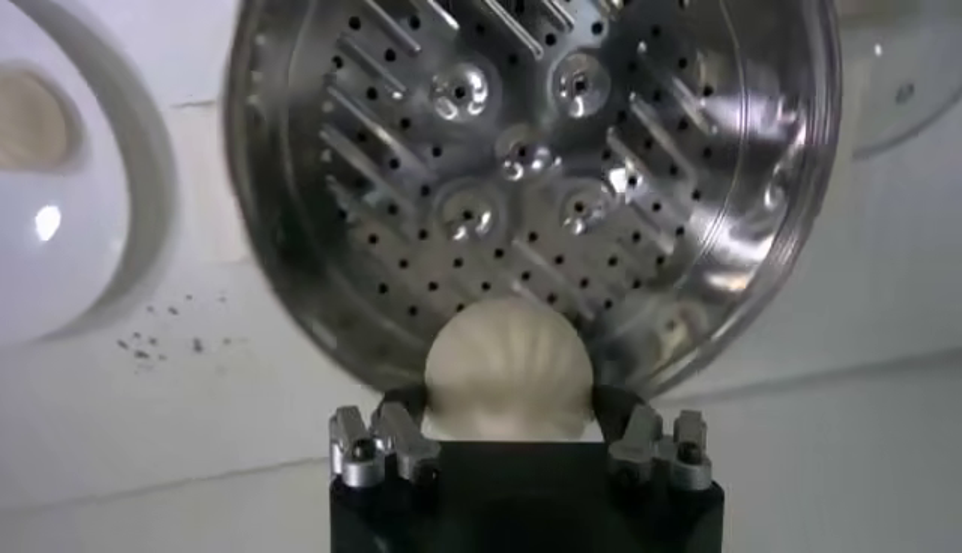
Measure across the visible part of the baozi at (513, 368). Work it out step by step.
True span ≈ 8.0 cm
Edge pixels: (424, 368), (592, 368)
Apparent span = 592 − 424 = 168 px
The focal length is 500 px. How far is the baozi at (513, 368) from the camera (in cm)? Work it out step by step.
Depth = focal length × true span ÷ apparent span = 500 × 8.0 ÷ 168 = 23.8 cm
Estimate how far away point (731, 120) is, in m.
0.301
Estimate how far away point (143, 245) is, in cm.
45.4
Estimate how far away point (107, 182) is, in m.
0.415
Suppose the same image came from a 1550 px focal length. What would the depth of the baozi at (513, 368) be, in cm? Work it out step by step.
Depth = focal length × true span ÷ apparent span = 1550 × 8.0 ÷ 168 = 73.8 cm
